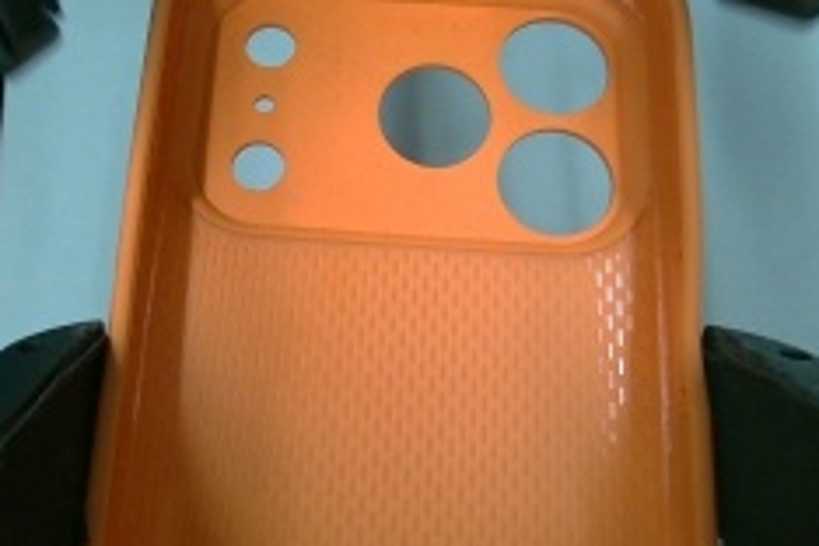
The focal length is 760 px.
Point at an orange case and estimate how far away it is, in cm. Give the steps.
Location: (421, 467)
Edges: (113, 320), (698, 320)
Size in pixels = 698 - 113 = 585 px
Real size ≈ 6.7 cm
Depth = focal length * real size / size in pixels = 760 * 6.7 / 585 = 8.7 cm
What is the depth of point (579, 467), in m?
0.09
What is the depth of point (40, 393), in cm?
7.2
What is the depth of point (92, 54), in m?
0.21
